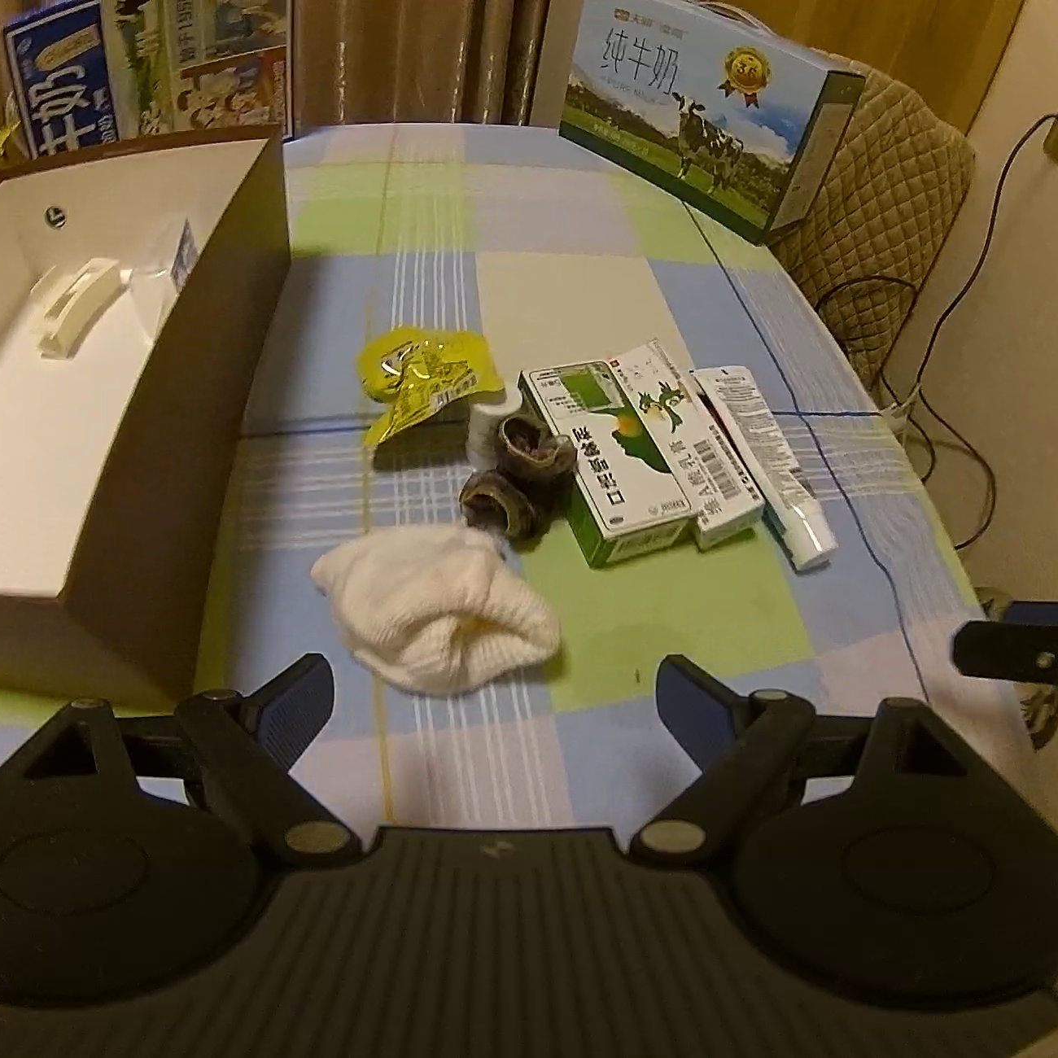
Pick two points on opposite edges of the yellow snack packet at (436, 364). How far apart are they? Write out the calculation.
Actual size ≈ 7.4 cm
Endpoints: (369, 394), (486, 342)
Size in the image = √((486 − 369)² + (394 − 342)²) = 128 px
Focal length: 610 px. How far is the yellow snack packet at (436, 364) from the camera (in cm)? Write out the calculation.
Depth = focal length × actual size / size in the image = 610 × 7.4 / 128 = 35.3 cm
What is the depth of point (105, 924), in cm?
3.9
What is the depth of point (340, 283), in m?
0.41
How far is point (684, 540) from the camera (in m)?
0.32
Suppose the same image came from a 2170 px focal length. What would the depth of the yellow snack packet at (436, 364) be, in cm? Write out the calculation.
Depth = focal length × actual size / size in the image = 2170 × 7.4 / 128 = 125.5 cm
